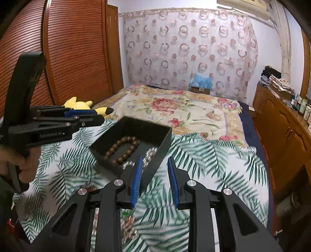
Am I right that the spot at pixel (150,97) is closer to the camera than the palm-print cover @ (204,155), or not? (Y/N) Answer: N
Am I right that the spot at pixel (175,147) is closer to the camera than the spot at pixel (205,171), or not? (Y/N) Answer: N
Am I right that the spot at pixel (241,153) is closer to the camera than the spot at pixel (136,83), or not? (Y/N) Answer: Y
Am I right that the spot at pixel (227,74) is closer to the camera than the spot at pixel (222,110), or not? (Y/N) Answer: N
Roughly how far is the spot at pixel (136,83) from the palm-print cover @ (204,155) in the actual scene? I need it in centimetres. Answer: about 226.8 centimeters
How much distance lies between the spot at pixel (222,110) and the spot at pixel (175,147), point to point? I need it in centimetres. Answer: about 96.0 centimeters
